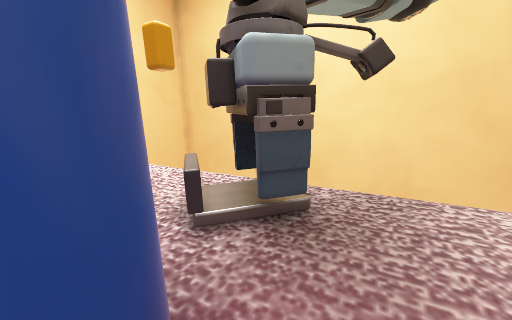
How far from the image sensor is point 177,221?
0.636ft

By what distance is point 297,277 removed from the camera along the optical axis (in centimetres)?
12.6

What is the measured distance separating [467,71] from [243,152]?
5.068 feet

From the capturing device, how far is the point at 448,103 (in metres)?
1.290

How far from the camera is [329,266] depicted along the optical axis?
0.438ft

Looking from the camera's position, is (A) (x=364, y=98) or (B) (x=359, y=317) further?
(A) (x=364, y=98)

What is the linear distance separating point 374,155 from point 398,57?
0.588 metres

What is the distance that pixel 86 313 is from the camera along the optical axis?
0.167 feet

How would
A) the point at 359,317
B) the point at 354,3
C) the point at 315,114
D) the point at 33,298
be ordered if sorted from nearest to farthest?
the point at 33,298 → the point at 359,317 → the point at 354,3 → the point at 315,114

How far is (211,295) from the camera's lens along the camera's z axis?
116 mm

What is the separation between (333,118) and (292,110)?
1.545 m

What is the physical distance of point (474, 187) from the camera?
51.59 inches

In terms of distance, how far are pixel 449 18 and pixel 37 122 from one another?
1.728m

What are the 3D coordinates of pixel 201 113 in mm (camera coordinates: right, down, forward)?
(-501, -427, 2163)

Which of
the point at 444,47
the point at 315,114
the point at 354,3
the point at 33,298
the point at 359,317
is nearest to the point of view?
the point at 33,298

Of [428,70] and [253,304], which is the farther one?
[428,70]

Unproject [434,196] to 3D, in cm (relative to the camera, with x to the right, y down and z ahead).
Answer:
(107.0, 21.9, 141.1)

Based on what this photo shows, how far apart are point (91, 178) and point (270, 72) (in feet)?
0.437

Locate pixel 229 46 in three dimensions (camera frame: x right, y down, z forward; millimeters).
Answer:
(-21, -90, 188)

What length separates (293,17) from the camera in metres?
0.178

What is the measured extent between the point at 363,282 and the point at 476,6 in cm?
167.8

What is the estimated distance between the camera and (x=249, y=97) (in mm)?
158

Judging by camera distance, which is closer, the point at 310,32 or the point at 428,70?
the point at 428,70
